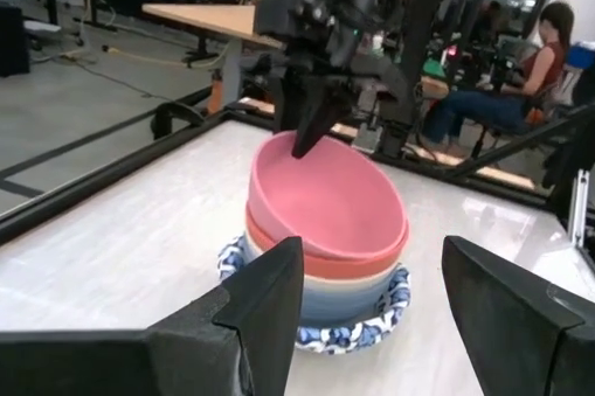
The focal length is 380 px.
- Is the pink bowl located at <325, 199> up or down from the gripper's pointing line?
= down
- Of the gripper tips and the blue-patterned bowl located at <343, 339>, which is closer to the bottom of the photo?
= the blue-patterned bowl located at <343, 339>
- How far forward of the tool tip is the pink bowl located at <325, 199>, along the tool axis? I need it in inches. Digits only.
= 10.3
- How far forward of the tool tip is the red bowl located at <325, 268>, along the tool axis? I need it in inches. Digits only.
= 6.1
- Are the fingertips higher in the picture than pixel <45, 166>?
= no
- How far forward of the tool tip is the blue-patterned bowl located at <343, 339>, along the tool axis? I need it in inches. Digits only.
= 5.7
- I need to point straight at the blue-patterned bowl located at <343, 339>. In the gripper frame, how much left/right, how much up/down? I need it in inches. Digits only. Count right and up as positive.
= [-0.3, -6.3]
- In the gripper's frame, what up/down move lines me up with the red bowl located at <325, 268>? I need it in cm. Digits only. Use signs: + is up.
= -10.0
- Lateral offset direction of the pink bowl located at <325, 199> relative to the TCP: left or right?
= left
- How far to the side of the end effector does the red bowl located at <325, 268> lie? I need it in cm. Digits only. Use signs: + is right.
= -2.0
